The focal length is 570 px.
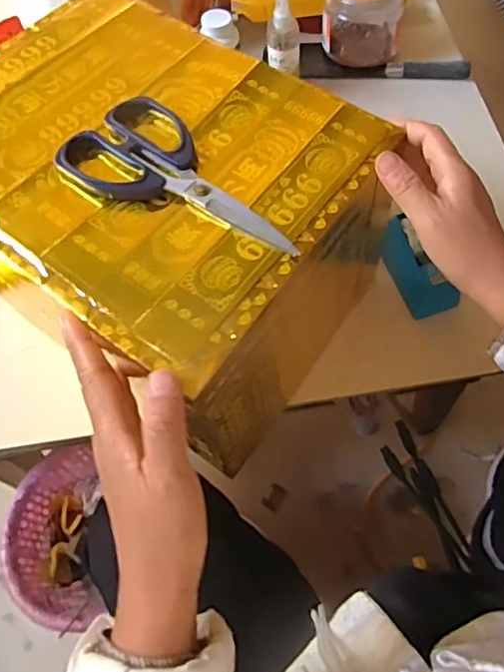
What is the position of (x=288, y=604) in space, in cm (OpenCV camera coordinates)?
(6.8, 42.9, 103.2)

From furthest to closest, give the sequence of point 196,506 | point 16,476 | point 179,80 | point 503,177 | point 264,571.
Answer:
point 264,571, point 16,476, point 503,177, point 179,80, point 196,506

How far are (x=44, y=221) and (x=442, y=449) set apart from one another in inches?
33.77

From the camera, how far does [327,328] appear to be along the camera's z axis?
561 mm

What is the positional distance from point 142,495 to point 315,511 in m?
0.778

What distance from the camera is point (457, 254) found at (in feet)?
1.210

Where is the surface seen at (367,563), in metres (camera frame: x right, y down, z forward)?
(0.199, 0.367, 1.014)

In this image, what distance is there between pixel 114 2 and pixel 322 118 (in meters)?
0.243

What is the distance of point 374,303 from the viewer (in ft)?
2.004

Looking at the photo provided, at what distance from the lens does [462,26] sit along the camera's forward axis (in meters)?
1.426

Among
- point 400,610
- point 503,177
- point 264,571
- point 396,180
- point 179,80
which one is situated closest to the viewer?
point 396,180

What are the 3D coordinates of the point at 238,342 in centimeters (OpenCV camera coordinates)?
(-0.7, 0.1, 35.1)

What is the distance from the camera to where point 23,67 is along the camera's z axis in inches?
18.29

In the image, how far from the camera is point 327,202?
15.10 inches

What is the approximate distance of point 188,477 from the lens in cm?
33.3

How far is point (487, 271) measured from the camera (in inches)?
14.40

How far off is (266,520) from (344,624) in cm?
52.6

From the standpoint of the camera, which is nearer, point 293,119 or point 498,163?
point 293,119

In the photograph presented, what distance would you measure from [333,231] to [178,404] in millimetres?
160

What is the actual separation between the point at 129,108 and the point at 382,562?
85.4cm

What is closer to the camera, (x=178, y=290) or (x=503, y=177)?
(x=178, y=290)

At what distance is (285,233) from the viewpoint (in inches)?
14.74
